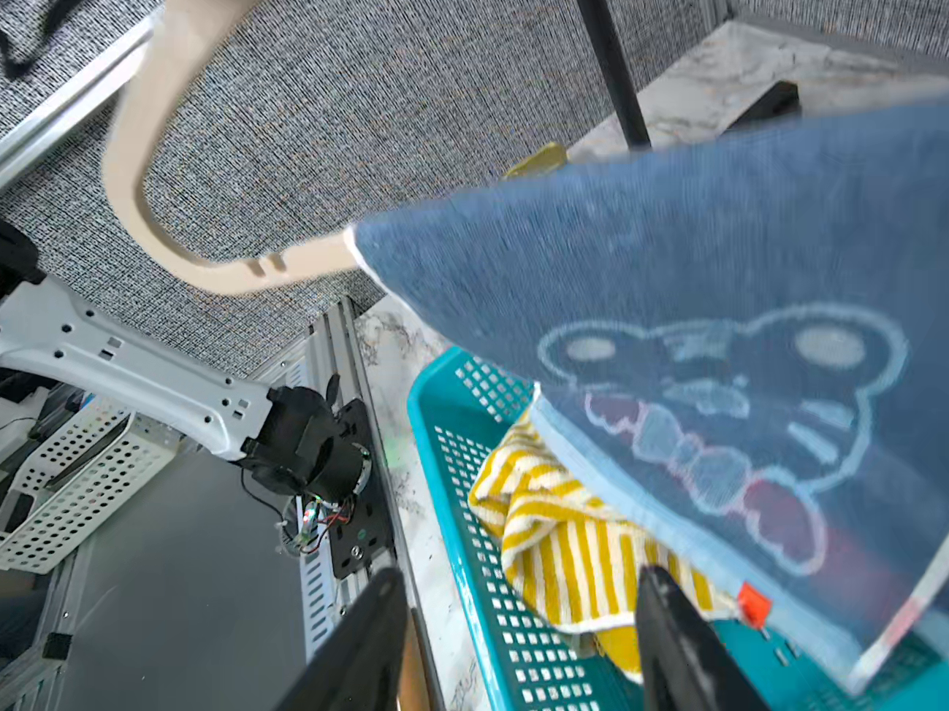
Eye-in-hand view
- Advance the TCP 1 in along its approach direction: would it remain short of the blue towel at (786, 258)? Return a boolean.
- true
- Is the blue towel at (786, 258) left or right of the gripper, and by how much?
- 3.0 in to the right
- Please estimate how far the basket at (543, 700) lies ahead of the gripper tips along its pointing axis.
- 4.3 in
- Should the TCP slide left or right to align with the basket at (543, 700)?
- right
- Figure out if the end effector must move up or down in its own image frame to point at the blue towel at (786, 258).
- up
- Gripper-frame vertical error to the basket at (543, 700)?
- 9.5 in down
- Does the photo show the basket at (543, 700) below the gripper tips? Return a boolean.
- true
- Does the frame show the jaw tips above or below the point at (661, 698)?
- above
